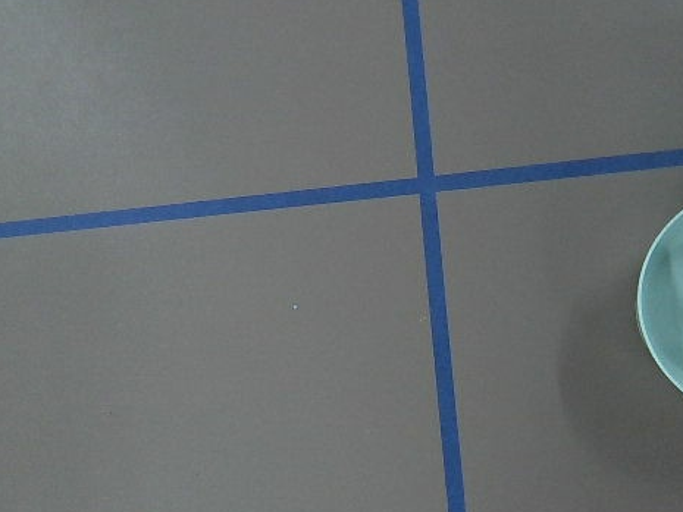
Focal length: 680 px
Prompt: Any idea how far the point at [319, 129] is from the point at [417, 327]? Answer in inches.
Response: I'd say 5.5 inches.

Prompt: What's the distance to the point at [347, 261] from the camera position? Answer in inches.
Response: 16.5 inches, roughly.

Prompt: In this picture, how far from the camera is the point at [417, 327]? Answer in inches.
Response: 16.0 inches.

Prompt: Find the depth of the point at [201, 423]. Answer in inches.
Response: I'd estimate 16.6 inches.

Prompt: the point at [532, 316] further than 30 inches from cam
True or false?
Response: False

Prompt: Estimate the camera's range to the point at [319, 129]. Answer in inches.
Response: 17.1 inches, roughly.

